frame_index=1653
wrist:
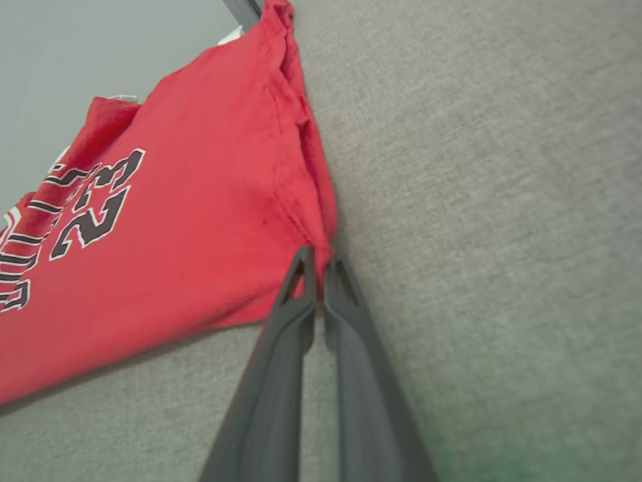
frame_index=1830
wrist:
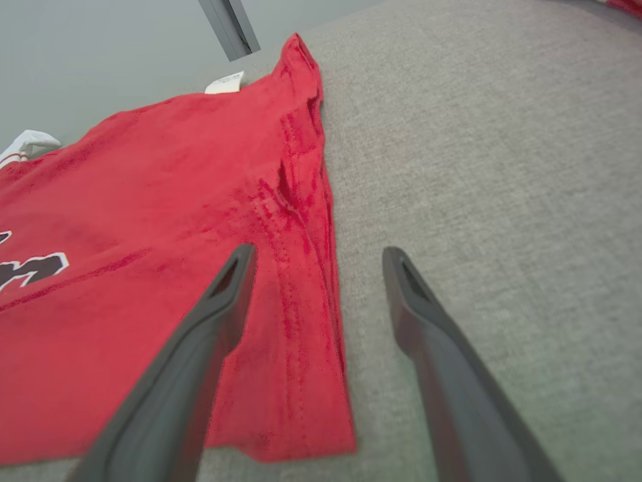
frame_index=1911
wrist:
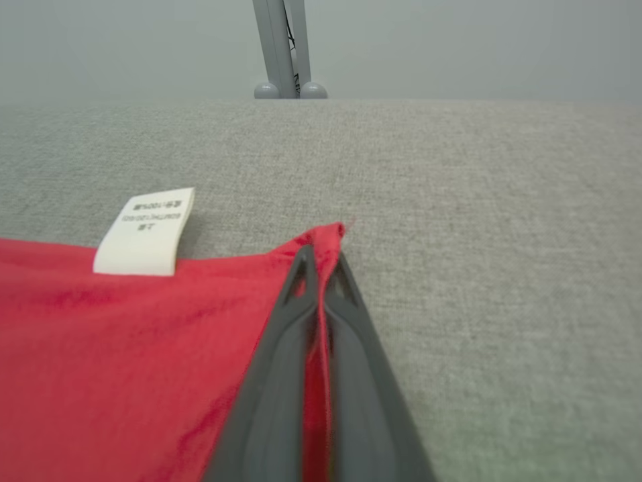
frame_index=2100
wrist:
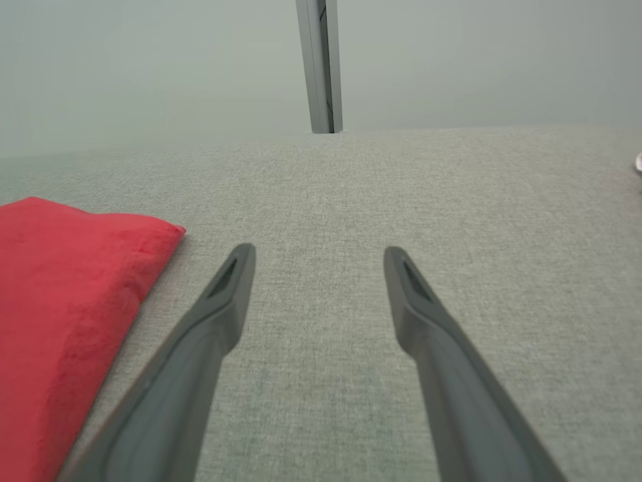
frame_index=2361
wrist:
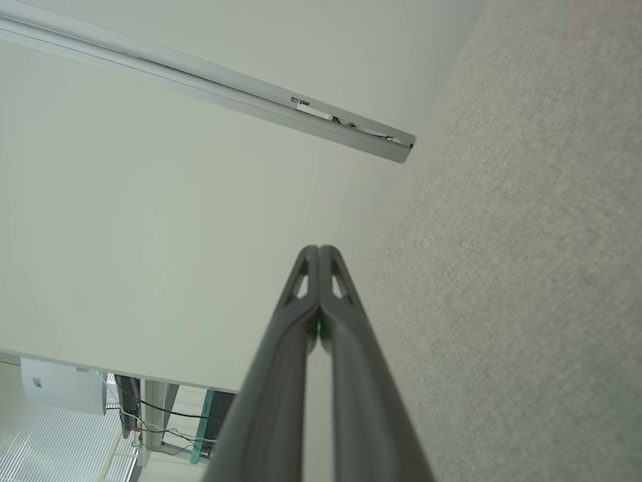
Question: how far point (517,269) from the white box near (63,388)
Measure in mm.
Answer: 1909 mm

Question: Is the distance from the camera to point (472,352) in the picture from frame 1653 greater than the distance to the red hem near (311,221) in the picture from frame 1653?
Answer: no

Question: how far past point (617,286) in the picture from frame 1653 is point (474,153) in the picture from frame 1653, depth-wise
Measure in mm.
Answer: 35 mm

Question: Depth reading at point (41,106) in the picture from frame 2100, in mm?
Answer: 719 mm

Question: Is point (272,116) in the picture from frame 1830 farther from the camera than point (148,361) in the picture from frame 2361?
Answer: no

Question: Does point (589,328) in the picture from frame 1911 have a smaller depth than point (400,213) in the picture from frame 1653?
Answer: yes

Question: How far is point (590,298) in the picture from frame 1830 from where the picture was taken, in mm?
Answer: 92 mm

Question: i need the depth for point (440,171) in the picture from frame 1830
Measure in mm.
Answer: 134 mm

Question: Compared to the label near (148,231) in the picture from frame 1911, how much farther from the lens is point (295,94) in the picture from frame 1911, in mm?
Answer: 383 mm

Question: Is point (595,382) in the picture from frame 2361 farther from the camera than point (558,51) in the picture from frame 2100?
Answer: no

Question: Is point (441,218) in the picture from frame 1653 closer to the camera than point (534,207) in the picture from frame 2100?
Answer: yes

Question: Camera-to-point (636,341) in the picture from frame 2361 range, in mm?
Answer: 119 mm

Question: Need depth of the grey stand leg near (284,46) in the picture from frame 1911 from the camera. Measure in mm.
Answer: 440 mm

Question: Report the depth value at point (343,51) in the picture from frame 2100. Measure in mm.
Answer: 576 mm

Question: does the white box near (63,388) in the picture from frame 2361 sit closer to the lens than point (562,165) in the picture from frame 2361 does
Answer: no

